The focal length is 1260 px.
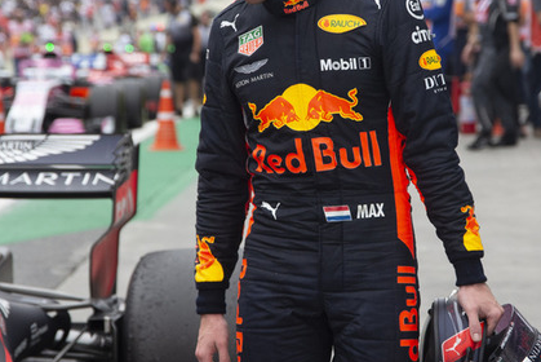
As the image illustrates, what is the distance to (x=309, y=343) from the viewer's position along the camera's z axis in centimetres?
309

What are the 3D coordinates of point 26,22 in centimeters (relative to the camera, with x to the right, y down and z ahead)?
(-792, -513, 4089)

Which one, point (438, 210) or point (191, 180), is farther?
point (191, 180)

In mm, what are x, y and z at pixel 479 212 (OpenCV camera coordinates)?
(1644, 249, 9957)

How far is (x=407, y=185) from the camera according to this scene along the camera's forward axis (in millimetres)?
3162

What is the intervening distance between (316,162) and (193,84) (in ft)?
54.3

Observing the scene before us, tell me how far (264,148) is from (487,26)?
415 inches

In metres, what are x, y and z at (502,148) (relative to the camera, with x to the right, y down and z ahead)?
(2.52, -0.36, 13.75)

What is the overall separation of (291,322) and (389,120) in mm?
545

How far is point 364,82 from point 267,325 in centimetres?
63

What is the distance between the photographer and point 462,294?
301cm

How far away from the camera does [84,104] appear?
15.0 m

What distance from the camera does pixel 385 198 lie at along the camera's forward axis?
3.04 m

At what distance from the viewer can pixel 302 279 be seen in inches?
119

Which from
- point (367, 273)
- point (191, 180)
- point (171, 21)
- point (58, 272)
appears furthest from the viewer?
point (171, 21)

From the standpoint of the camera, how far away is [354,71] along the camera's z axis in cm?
303

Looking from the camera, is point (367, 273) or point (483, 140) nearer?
point (367, 273)

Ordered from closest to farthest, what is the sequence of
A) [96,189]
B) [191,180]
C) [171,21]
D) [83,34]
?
[96,189] < [191,180] < [171,21] < [83,34]

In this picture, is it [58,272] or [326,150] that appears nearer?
[326,150]

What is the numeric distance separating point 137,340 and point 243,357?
4.68ft

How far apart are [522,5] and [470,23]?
1.40 m

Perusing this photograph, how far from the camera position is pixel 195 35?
1943 centimetres

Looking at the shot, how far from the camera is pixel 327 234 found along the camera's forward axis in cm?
302
